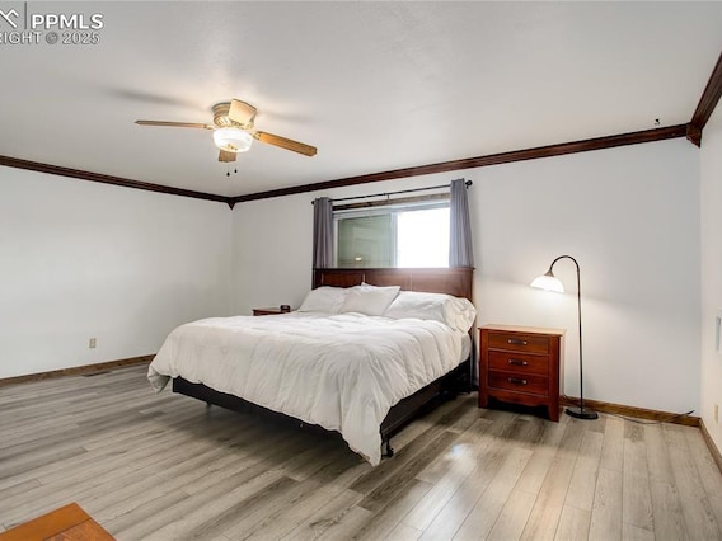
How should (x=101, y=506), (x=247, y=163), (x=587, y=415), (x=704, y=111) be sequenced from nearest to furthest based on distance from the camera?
(x=101, y=506) → (x=704, y=111) → (x=587, y=415) → (x=247, y=163)

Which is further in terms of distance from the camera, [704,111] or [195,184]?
[195,184]

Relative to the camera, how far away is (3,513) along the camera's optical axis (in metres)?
1.94

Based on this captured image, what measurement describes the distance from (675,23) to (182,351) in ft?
12.1

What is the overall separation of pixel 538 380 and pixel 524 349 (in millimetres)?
260

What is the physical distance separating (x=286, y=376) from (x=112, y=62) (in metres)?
2.11

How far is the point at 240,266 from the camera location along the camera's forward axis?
6.33 meters

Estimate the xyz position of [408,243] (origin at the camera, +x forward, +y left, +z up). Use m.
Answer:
(4.70, -0.55, 0.32)

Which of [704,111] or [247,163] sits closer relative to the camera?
[704,111]

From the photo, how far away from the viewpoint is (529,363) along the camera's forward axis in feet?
11.0

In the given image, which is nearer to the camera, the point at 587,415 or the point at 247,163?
the point at 587,415

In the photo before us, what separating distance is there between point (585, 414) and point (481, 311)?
1257mm

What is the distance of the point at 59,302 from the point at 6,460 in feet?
8.17

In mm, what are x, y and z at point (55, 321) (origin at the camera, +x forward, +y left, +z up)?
(4461, 3474, -585)

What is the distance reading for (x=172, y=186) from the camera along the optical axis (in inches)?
216

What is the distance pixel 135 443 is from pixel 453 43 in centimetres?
322

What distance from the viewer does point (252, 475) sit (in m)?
2.36

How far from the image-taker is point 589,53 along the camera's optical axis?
220cm

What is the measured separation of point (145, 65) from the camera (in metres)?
2.27

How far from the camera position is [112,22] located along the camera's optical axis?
1.88 metres

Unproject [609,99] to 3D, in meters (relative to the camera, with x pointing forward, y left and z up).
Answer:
(2.78, -1.69, 1.17)

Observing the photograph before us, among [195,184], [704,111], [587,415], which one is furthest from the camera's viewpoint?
[195,184]

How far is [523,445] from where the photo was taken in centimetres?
281
